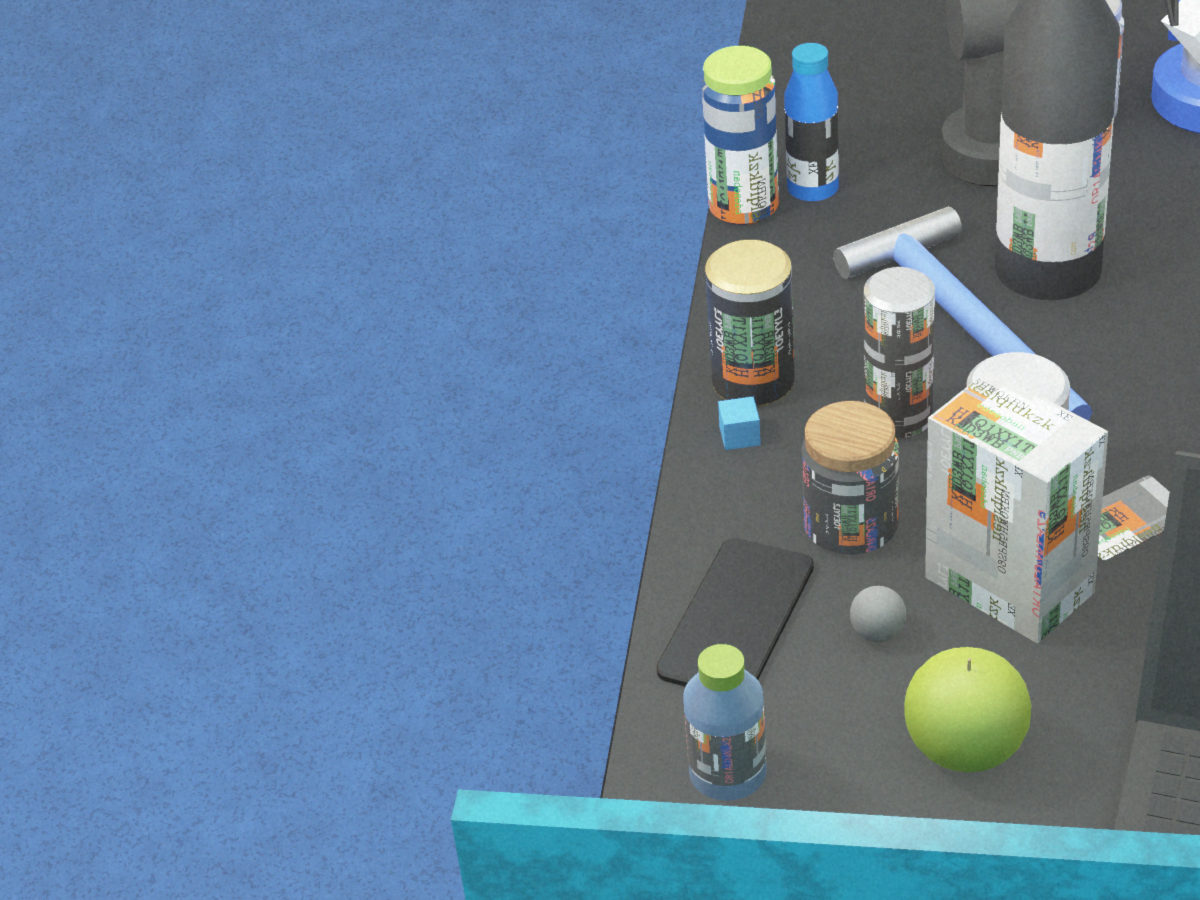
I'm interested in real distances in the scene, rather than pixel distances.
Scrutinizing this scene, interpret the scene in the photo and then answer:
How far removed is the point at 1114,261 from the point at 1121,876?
94.4cm

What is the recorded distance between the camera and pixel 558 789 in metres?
2.494

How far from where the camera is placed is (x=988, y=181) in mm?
2116

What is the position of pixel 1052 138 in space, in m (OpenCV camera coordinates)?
(0.353, -0.243, 1.895)

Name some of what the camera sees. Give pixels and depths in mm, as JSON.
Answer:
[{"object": "can", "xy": [900, 347], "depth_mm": 1821}, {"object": "jar", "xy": [740, 135], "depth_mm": 2040}]

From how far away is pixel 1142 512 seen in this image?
1806mm

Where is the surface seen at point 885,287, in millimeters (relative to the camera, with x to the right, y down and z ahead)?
(213, -121, 1815)

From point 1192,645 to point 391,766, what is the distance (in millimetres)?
1118

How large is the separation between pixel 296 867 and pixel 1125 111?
43.06 inches

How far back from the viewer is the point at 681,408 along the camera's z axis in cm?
193.5

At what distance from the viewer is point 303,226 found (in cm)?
325.8

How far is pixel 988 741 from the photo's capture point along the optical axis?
1588 mm

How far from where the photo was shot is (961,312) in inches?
77.41

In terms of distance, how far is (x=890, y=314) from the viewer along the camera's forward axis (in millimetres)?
1802

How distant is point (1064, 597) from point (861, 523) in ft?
0.512

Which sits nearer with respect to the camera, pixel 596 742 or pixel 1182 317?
pixel 1182 317

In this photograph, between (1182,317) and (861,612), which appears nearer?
(861,612)

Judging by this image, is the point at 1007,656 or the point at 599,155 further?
the point at 599,155
